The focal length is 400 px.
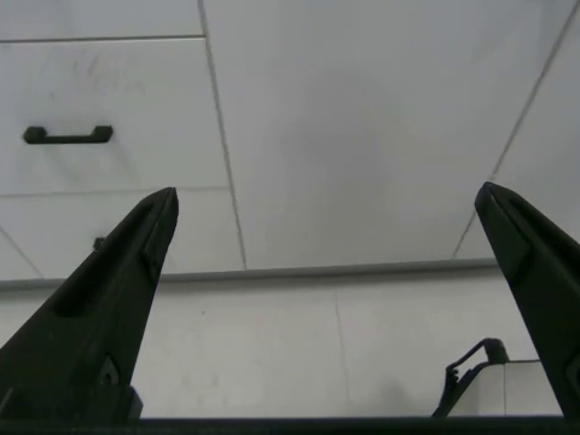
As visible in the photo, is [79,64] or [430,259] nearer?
[79,64]

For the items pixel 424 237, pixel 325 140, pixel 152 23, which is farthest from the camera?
pixel 424 237

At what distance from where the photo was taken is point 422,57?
16.97 inches

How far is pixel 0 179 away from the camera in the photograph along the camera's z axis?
1.784 feet

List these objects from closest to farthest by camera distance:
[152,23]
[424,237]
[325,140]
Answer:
[152,23] < [325,140] < [424,237]

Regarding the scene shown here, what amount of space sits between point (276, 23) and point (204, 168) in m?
0.212

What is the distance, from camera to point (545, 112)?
498 millimetres

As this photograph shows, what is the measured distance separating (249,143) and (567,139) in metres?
0.433

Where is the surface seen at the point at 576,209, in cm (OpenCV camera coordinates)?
(48.0, -1.3, 64.3)

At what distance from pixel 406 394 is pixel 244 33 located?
61.1 centimetres

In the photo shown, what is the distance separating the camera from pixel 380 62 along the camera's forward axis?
0.434m

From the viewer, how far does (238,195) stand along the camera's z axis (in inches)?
22.58

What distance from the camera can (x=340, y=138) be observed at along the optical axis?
0.508 m

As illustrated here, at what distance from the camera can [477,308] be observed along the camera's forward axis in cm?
77.5

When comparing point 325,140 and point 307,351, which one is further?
point 307,351

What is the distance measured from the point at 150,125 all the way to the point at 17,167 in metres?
0.199

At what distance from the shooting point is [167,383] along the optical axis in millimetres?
687

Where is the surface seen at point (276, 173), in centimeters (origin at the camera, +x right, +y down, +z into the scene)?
(-1.8, -5.9, 54.6)

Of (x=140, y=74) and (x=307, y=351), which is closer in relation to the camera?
(x=140, y=74)

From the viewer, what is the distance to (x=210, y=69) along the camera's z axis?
43.6cm

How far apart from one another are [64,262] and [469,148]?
666mm

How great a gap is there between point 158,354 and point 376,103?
57.2cm

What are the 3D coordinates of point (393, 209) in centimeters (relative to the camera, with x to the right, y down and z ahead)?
(16.2, -1.1, 61.3)
